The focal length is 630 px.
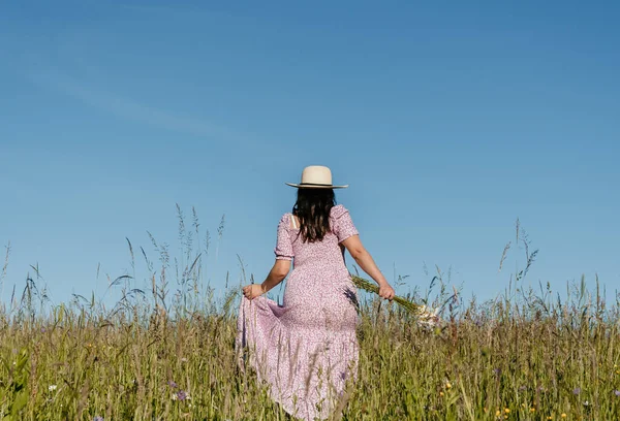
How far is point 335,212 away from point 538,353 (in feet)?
7.02

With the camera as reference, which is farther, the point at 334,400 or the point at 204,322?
the point at 204,322

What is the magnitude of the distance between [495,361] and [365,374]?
3.10 feet

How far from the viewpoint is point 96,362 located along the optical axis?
4.86 m

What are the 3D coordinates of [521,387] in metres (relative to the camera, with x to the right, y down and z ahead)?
(1.30, 1.09, 3.88)

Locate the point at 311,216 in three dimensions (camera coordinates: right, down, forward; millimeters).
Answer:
(14, 53, 5887)

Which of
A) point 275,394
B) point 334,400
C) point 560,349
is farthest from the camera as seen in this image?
point 275,394

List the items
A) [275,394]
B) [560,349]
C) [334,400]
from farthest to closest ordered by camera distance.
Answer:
[275,394] → [560,349] → [334,400]

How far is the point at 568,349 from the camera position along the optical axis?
4414mm

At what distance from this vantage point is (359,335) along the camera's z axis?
6.72 metres

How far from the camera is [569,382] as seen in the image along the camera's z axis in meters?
4.20

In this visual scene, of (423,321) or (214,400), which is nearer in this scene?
(214,400)

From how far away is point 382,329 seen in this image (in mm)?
5930

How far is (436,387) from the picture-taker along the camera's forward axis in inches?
155

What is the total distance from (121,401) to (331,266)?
2.37 meters

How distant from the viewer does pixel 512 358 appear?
4.57 meters

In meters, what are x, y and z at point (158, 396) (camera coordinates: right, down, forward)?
(-0.93, 1.14, 3.87)

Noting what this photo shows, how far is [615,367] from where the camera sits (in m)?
4.81

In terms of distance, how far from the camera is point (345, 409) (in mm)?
3760

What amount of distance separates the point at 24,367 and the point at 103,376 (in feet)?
1.75

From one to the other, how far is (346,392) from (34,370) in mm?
1387

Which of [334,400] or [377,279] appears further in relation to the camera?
[377,279]

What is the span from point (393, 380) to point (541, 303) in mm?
1331
